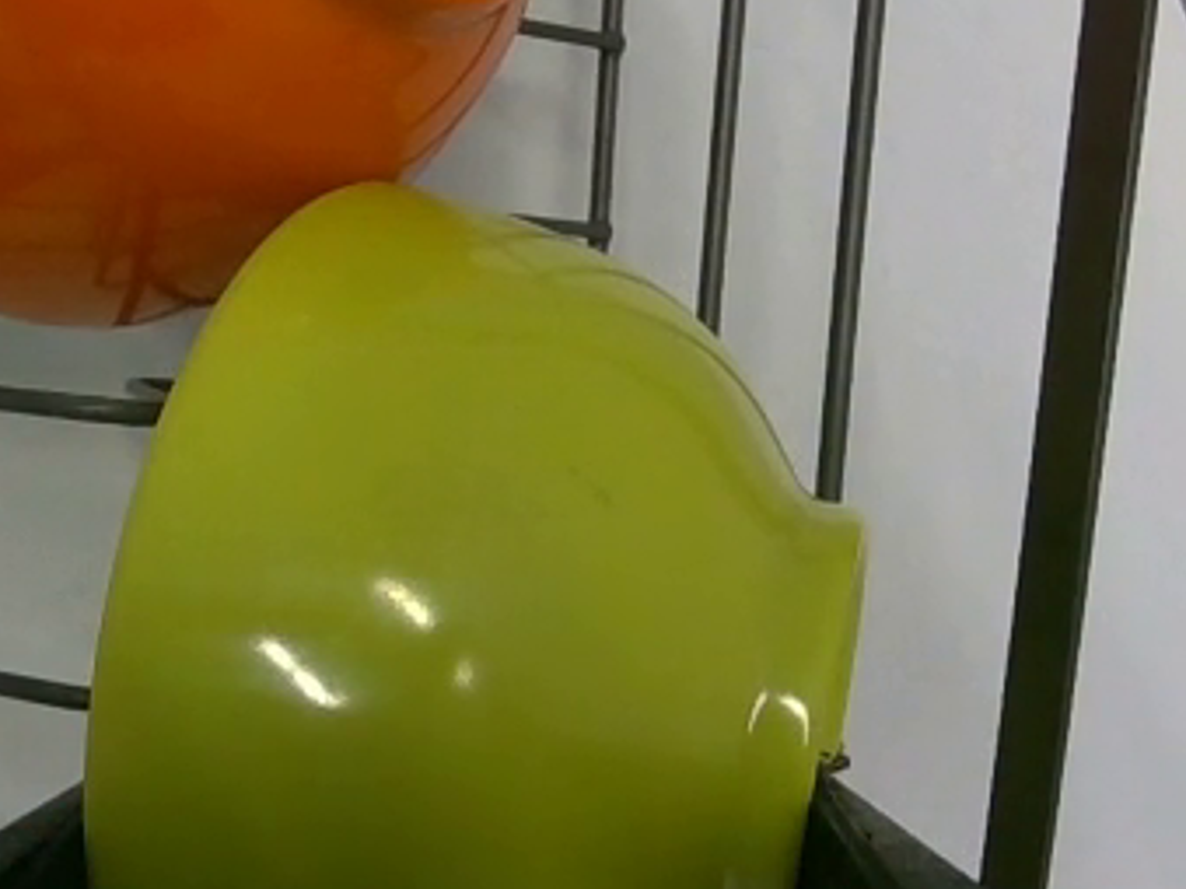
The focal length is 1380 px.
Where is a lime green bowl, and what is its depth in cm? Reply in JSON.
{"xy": [481, 607], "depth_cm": 11.7}
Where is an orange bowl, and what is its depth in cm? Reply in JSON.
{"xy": [47, 40], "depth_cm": 12.2}
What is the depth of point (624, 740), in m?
0.12
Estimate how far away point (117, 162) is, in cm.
13.3
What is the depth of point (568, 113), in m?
0.25
